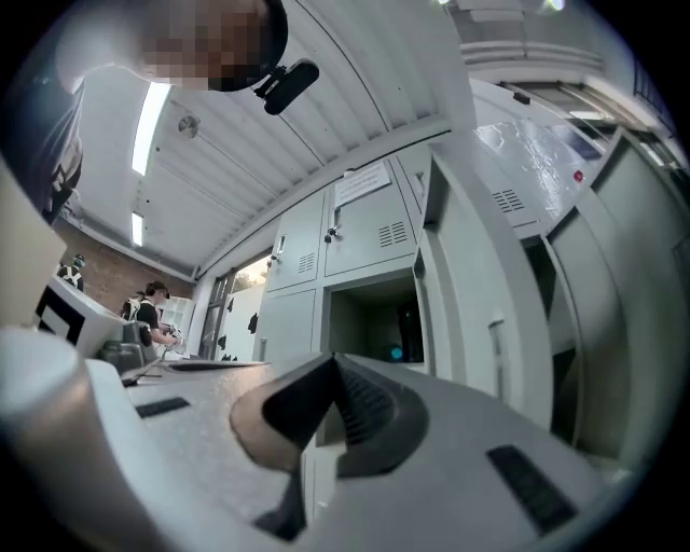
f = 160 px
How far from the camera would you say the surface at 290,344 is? 441 millimetres or so.
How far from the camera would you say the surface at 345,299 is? 511 millimetres or so.
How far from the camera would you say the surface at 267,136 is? 1203 millimetres or so.
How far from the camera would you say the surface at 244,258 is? 2651 millimetres or so.
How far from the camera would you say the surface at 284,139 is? 1250 millimetres or so.
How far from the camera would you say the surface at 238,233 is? 2295 millimetres or so.
